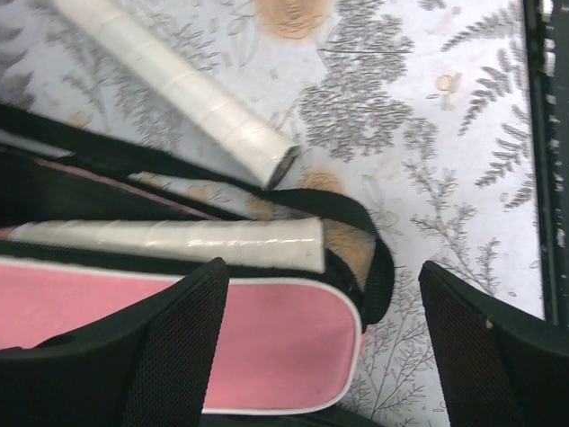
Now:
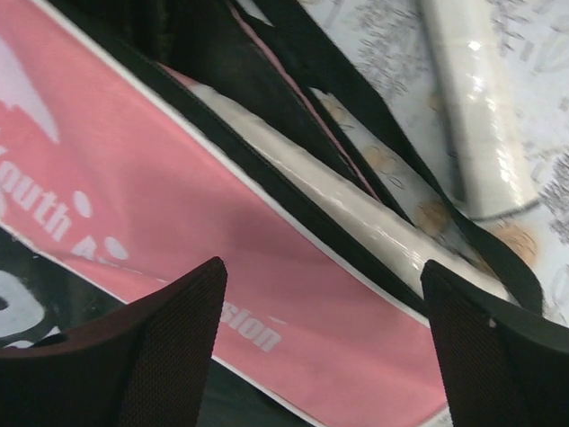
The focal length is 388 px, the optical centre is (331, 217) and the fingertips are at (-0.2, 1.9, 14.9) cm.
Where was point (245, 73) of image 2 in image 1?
[76, 196]
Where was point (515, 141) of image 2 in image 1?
[249, 121]
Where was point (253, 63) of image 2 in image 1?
[76, 185]
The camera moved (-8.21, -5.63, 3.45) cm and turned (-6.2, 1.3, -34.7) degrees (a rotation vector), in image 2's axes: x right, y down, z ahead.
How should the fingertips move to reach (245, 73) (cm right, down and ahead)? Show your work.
Match in image 1: (76, 196)
Lens distortion: small
Without the rotation = (76, 196) rotated by (6.2, -1.3, 34.7) degrees = (128, 4)
Disparity in x = 128 - 245 = -117 px
Pixels from centre = 128 - 331 = -203 px
Depth = (focal length * move right - pixels from centre * move ahead) / disparity = (388 * (-8.21) - (-203) * 3.45) / (-117) = (-3185.48 - (-700.35)) / (-117) = -2485.13 / (-117) = 21.2 cm
Right of the camera = (x - centre x) * depth / focal length = (245 - 331) * 21.2 / 388 = -4.7 cm
Down from the camera = (y - centre y) * depth / focal length = (73 - 217) * 21.2 / 388 = -7.9 cm
From the fingertips = (right, down, depth) - fingertips = (-4.7, -7.9, 21.2) - (-0.2, 1.9, 14.9) = (-4.5, -9.8, 6.3) cm
Between the fingers? no
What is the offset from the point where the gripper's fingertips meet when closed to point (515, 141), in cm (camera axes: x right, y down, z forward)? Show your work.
Match in image 1: (249, 121)
Lens distortion: small
Without the rotation = (249, 121) rotated by (6.2, -1.3, 34.7) degrees = (322, 43)
Disparity in x = 322 - 515 = -193 px
Pixels from centre = 322 - 331 = -9 px
Depth = (focal length * move right - pixels from centre * move ahead) / disparity = (388 * (-8.21) - (-9) * 3.45) / (-193) = (-3185.48 - (-31.05)) / (-193) = -3154.43 / (-193) = 16.3 cm
Right of the camera = (x - centre x) * depth / focal length = (515 - 331) * 16.3 / 388 = 7.7 cm
Down from the camera = (y - centre y) * depth / focal length = (141 - 217) * 16.3 / 388 = -3.2 cm
From the fingertips = (right, down, depth) - fingertips = (7.7, -3.2, 16.3) - (-0.2, 1.9, 14.9) = (7.9, -5.1, 1.4) cm
Between the fingers? no
